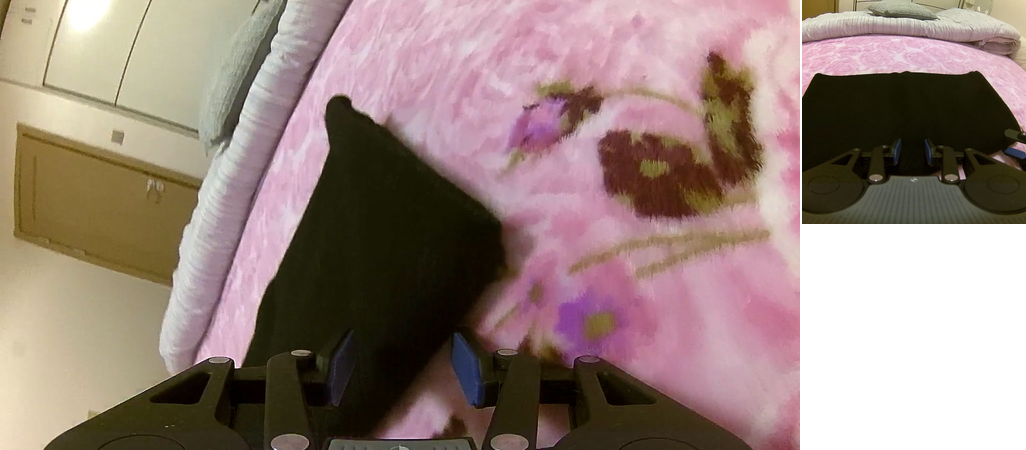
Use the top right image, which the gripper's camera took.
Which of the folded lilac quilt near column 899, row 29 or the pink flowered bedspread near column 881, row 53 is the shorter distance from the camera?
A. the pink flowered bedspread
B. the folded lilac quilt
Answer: A. the pink flowered bedspread
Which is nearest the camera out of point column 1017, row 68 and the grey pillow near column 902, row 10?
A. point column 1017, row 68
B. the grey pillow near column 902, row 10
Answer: B. the grey pillow near column 902, row 10
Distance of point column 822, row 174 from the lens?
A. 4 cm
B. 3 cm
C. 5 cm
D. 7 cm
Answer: C. 5 cm
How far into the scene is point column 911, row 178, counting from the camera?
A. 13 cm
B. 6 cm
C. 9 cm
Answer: B. 6 cm
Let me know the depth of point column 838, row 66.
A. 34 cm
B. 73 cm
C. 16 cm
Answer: A. 34 cm
